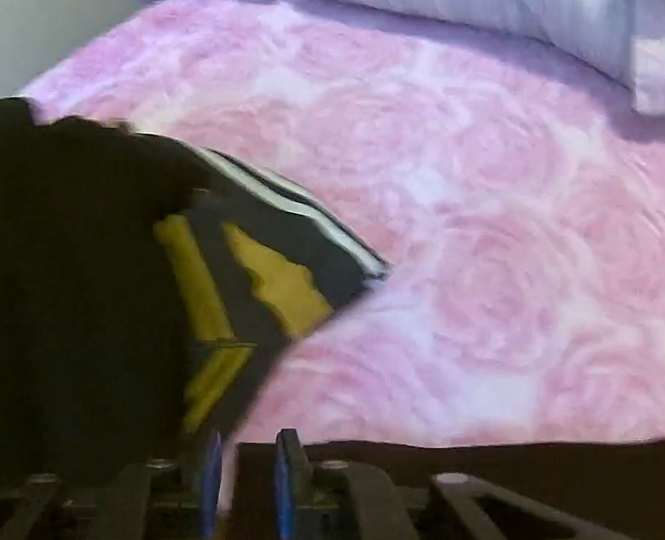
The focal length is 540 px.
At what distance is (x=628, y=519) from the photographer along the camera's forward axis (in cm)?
21.8

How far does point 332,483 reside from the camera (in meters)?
0.100

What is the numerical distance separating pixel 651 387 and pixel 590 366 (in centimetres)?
4.4

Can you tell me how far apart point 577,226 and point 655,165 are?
126 mm

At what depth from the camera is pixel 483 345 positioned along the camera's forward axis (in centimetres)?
30.0

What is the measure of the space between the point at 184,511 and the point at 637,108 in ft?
1.553

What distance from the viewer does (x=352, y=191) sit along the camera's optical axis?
382mm

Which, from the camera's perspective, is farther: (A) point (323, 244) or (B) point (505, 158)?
(B) point (505, 158)

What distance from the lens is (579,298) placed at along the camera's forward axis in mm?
319

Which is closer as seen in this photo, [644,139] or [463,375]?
[463,375]

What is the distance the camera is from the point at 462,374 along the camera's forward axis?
289 millimetres

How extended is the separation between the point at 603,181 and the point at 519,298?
0.149 metres

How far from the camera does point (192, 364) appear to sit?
247mm

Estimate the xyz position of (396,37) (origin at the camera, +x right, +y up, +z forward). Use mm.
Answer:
(72, 241, 521)

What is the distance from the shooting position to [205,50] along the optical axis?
0.512 metres

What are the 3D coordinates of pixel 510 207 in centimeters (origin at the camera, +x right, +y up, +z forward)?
(12.8, 4.6, 37.0)

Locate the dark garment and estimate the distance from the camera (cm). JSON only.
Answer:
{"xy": [239, 291], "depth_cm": 28.2}

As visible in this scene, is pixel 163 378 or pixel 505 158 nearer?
pixel 163 378
